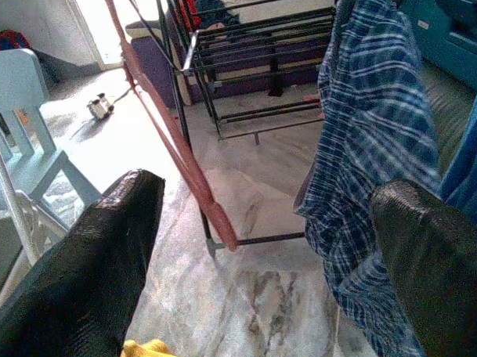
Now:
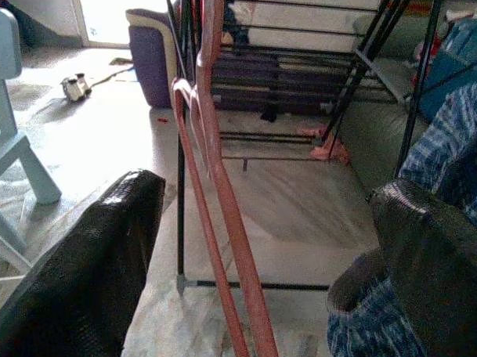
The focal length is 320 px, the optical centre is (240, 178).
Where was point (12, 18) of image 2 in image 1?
[33, 55]
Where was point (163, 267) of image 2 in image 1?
[196, 238]
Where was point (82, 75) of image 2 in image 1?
[103, 95]
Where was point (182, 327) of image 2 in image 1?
[218, 283]
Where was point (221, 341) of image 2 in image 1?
[253, 288]
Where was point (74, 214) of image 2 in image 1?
hidden
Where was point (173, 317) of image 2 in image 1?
[209, 276]
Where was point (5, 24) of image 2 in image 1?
[28, 61]
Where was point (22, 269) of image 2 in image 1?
hidden
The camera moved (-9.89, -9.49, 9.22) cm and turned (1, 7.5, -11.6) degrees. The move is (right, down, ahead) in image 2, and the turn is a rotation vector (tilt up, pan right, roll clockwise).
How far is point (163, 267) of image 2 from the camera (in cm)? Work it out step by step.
In image 1: (196, 238)
Lens distortion: small
With the camera's turn undone = (196, 238) rotated by (-1, -7.5, 11.6) degrees = (140, 231)
Disparity in y = 231 - 267 = -36 px
Pixels from centre = 231 - 178 = 53 px
Depth = (focal length * move down - pixels from centre * move ahead) / disparity = (320 * (-9.49) - 53 * 9.22) / (-36) = (-3036.8 - 488.66) / (-36) = -3525.46 / (-36) = 97.9 cm
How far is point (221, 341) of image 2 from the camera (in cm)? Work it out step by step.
In image 1: (253, 288)
Lens distortion: small
With the camera's turn undone = (253, 288) rotated by (-1, -7.5, 11.6) degrees = (188, 291)
Disparity in y = 291 - 341 = -50 px
Pixels from centre = 291 - 178 = 113 px
Depth = (focal length * move down - pixels from centre * move ahead) / disparity = (320 * (-9.49) - 113 * 9.22) / (-50) = (-3036.8 - 1041.86) / (-50) = -4078.66 / (-50) = 81.6 cm
